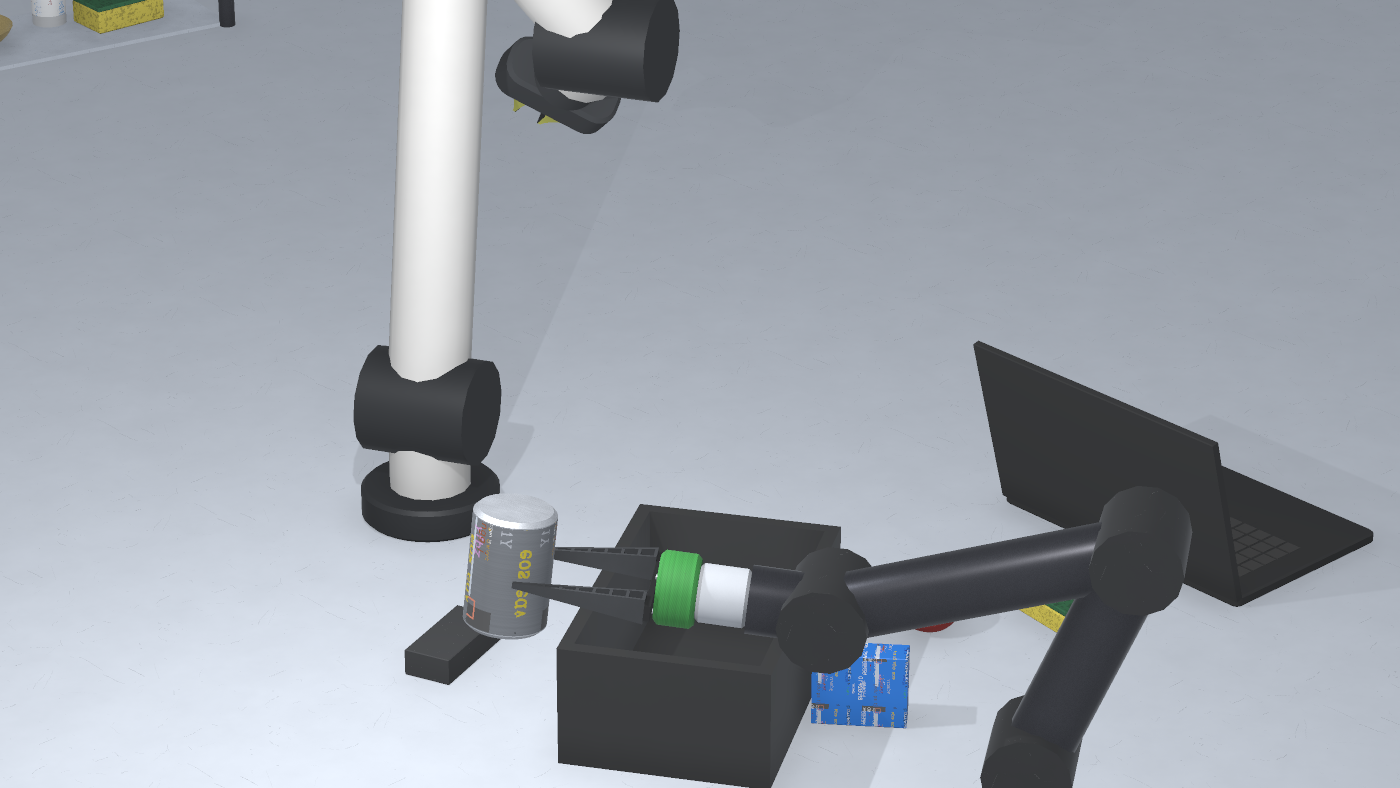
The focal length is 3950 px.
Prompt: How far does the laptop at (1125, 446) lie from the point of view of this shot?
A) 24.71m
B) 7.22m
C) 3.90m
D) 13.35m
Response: C)

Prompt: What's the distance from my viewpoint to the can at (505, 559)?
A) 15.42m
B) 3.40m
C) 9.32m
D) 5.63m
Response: B)

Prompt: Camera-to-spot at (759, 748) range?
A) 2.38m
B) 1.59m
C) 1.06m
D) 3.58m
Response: D)

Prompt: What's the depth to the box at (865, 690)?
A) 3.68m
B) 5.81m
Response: A)

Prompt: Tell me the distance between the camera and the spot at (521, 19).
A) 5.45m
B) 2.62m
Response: A)

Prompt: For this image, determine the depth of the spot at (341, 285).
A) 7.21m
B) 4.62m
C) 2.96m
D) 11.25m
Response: B)

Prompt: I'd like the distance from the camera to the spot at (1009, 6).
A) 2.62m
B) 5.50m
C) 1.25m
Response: B)

